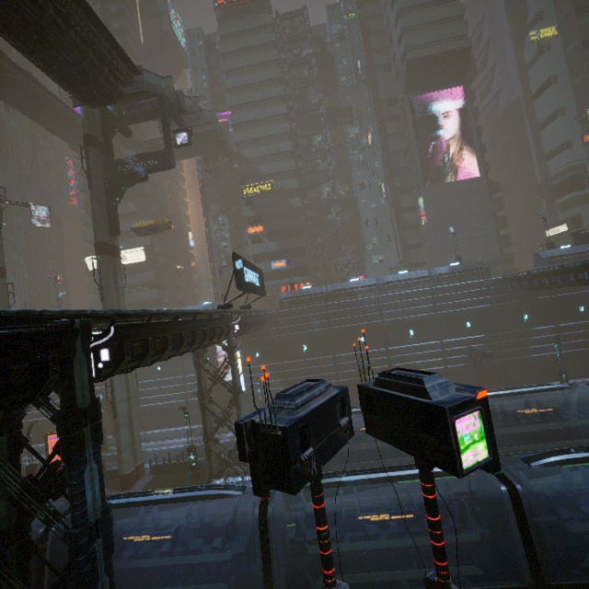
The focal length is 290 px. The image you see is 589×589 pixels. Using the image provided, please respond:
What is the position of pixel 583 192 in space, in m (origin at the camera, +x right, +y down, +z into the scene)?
(49.32, -17.38, 50.34)

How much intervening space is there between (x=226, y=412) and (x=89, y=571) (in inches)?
576

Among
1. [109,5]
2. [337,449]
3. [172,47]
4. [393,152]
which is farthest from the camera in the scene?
[172,47]

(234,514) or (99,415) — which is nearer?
(99,415)

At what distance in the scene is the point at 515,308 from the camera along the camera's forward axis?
3212 centimetres

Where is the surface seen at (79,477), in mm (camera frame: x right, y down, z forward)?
(-5607, 4766, 7684)

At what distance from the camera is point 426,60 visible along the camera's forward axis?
42781 mm

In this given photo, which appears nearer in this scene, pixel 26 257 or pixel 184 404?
pixel 184 404

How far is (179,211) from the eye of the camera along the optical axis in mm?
61719

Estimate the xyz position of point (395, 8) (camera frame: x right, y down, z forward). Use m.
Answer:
(15.08, -42.75, 44.06)

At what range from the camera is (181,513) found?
19375 millimetres

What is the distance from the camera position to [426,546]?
11.7m

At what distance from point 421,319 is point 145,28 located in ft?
233

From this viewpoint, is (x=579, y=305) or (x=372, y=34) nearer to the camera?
(x=579, y=305)

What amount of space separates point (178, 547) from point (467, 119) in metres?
59.4

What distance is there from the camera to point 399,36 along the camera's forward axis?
44344mm

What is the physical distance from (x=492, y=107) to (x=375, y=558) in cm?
8975

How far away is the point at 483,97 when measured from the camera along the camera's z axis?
71.4 meters

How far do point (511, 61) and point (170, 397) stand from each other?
87.8m

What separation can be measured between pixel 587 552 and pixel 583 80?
70338 mm

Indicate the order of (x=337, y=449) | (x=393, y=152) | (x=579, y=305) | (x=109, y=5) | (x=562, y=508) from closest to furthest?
(x=337, y=449), (x=562, y=508), (x=579, y=305), (x=393, y=152), (x=109, y=5)

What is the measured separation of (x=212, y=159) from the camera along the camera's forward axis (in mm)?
48125

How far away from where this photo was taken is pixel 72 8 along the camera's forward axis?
1609cm
